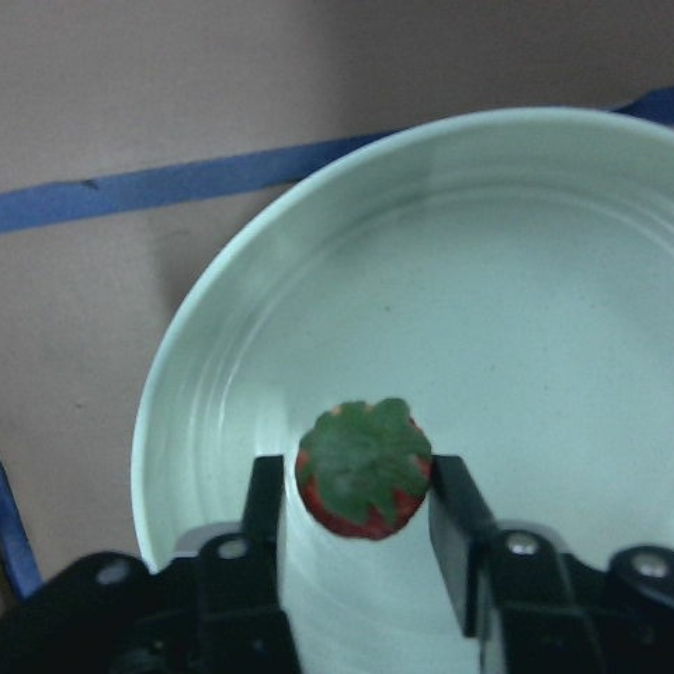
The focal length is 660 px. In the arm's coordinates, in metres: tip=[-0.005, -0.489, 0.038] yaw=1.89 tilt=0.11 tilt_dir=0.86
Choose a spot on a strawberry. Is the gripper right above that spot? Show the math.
Strawberry: at (362, 462)
Going straight down, the gripper lands at: (360, 494)
Error right in the image ≈ 0.000 m
Error up in the image ≈ 0.012 m
Image right, in the arm's axes = (cos(yaw), sin(yaw)) = (cos(1.89), sin(1.89)) = (-0.314, 0.949)
Image up, in the arm's axes = (-sin(yaw), cos(yaw)) = (-0.949, -0.314)
Move = error right × image right + error up × image up = 0.000 × (-0.314, 0.949) + 0.012 × (-0.949, -0.314) = (-0.011, -0.004) m
Target = tip + move = (-0.005, -0.489) + (-0.011, -0.004) = (-0.016, -0.493) m
Length of the move = √((-0.011)² + (-0.004)²) = 0.012 m
Lined up (within 0.02 m)? 0.012 < 0.02, so yes
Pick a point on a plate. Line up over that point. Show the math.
Plate: at (524, 273)
Going straight down, the gripper lands at: (360, 494)
Error right in the image ≈ 0.047 m
Error up in the image ≈ 0.047 m
Image right, in the arm's axes = (cos(yaw), sin(yaw)) = (cos(1.89), sin(1.89)) = (-0.314, 0.949)
Image up, in the arm's axes = (-sin(yaw), cos(yaw)) = (-0.949, -0.314)
Move = error right × image right + error up × image up = 0.047 × (-0.314, 0.949) + 0.047 × (-0.949, -0.314) = (-0.059, 0.030) m
Target = tip + move = (-0.005, -0.489) + (-0.059, 0.030) = (-0.064, -0.459) m
Length of the move = √((-0.059)² + 0.030²) = 0.066 m
Lined up already (within 0.02 m)? 0.066 ≥ 0.02, so no
